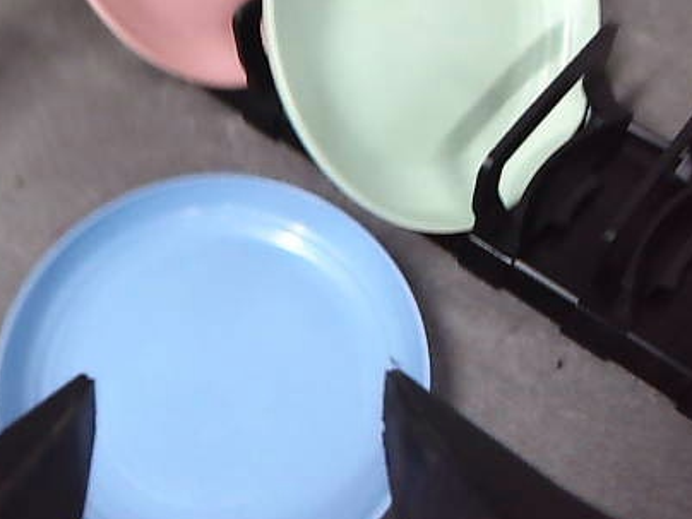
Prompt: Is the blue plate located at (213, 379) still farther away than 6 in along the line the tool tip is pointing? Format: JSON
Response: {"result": true}

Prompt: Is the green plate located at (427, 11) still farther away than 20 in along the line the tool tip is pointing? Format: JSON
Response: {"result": false}

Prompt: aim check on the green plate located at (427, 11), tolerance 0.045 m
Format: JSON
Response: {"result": false}

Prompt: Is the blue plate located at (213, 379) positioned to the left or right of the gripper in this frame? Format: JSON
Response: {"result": "left"}

